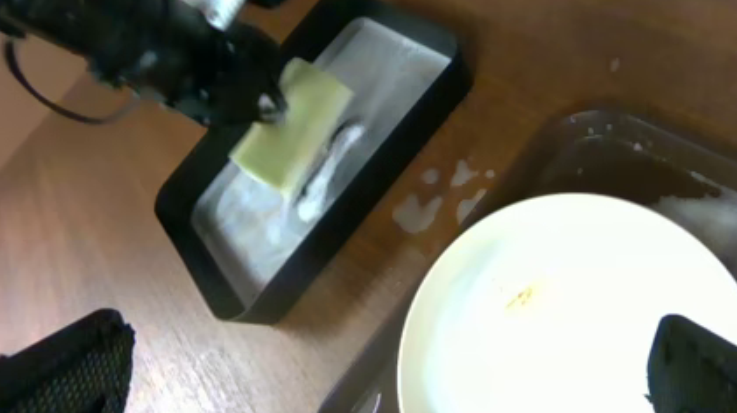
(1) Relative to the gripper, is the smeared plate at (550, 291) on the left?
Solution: no
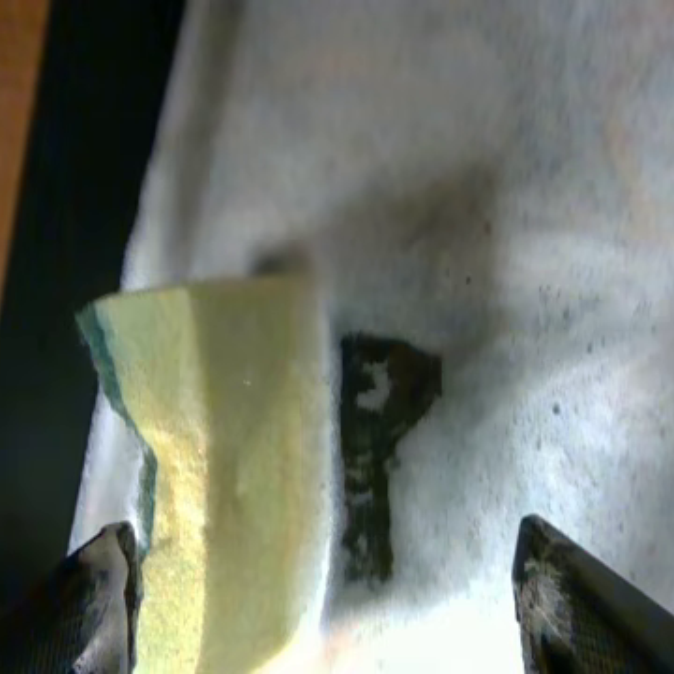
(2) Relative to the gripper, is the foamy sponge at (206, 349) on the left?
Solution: yes
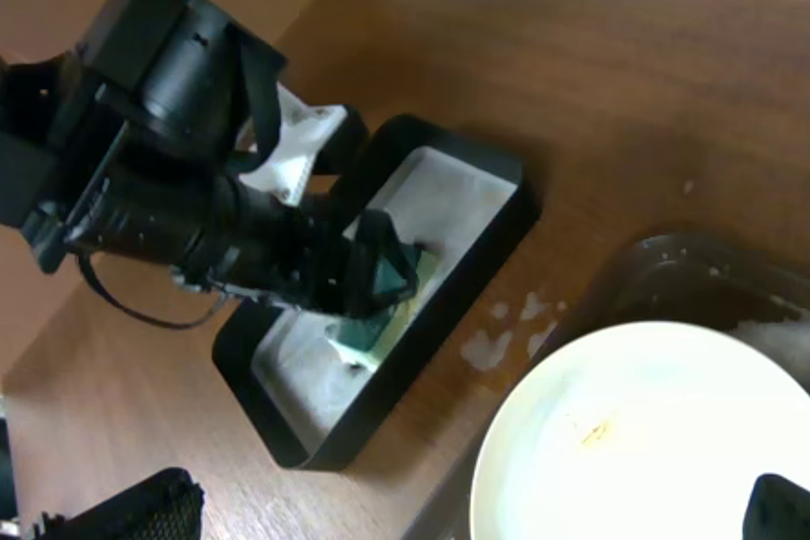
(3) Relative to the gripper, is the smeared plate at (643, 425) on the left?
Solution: no
